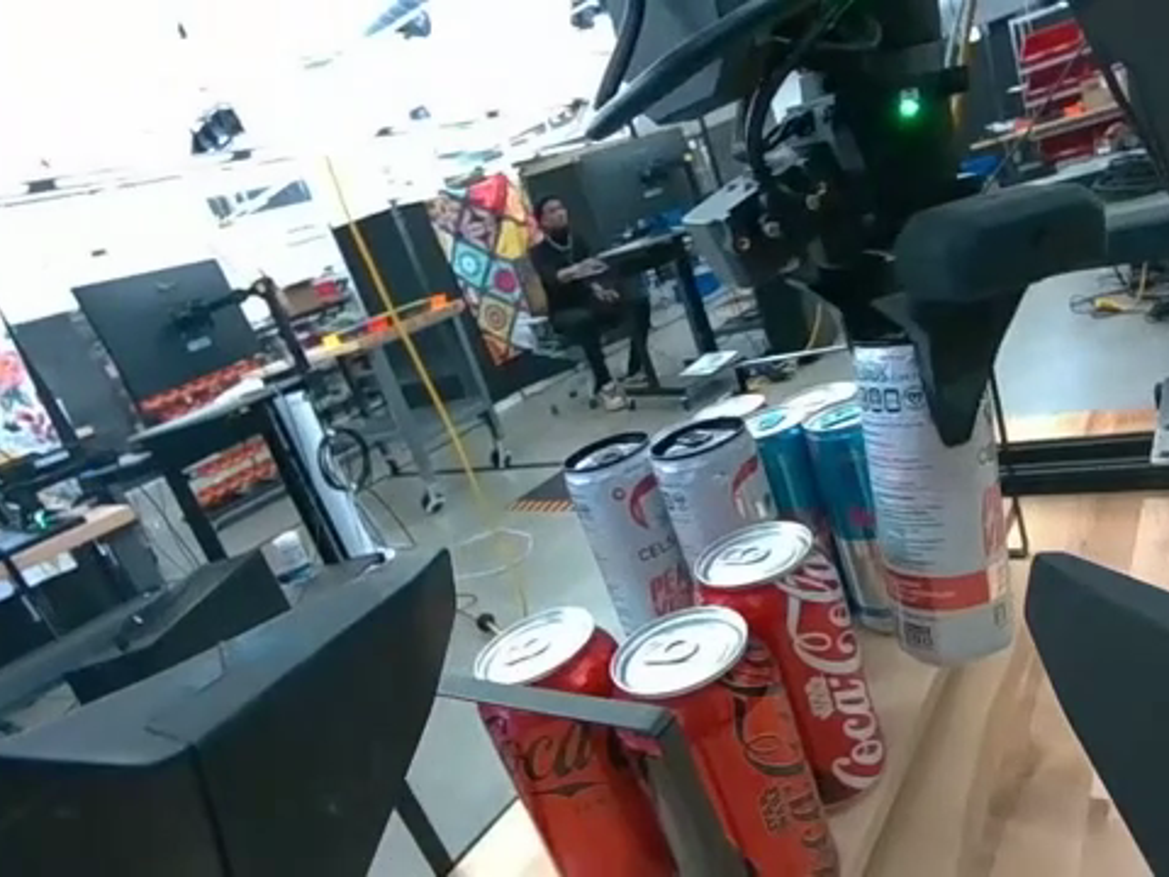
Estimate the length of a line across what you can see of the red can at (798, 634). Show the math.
Actual span ~ 12.7 cm
Edge pixels: (736, 533), (881, 769)
Span in pixels = sqrt((881 - 736)**2 + (769 - 533)**2) = 277 px
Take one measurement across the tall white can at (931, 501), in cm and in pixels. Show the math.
Actual span ~ 5.3 cm
Edge pixels: (879, 508), (999, 492)
Span in pixels = sqrt((999 - 879)**2 + (508 - 492)**2) = 121 px
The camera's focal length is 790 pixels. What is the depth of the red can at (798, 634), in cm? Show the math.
Distance from the camera = focal length * actual span / span in pixels = 790 * 12.7 / 277 = 36.2 cm
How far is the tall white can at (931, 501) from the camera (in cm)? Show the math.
Distance from the camera = focal length * actual span / span in pixels = 790 * 5.3 / 121 = 34.6 cm
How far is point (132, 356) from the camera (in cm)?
267.6
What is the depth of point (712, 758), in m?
0.274
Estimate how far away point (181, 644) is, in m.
2.008
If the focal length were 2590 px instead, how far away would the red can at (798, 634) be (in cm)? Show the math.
Distance from the camera = focal length * actual span / span in pixels = 2590 * 12.7 / 277 = 118.7 cm
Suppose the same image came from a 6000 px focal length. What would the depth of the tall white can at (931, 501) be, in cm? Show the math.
Distance from the camera = focal length * actual span / span in pixels = 6000 * 5.3 / 121 = 262.8 cm
